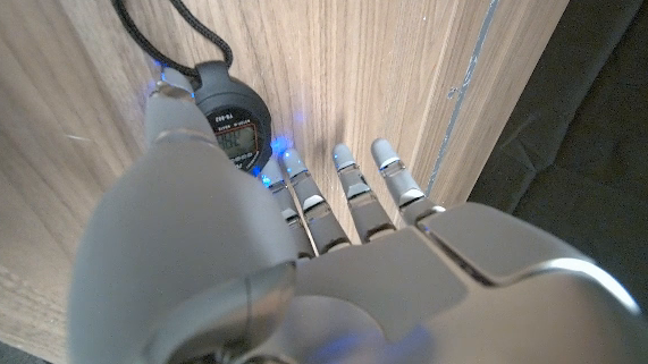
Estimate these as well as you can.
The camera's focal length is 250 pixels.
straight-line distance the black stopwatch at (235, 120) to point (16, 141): 3.5 inches
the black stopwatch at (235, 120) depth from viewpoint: 5.1 inches
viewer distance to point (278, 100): 6.7 inches
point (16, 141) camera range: 3.8 inches
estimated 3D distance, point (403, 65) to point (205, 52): 7.0 inches
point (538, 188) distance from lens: 22.5 inches
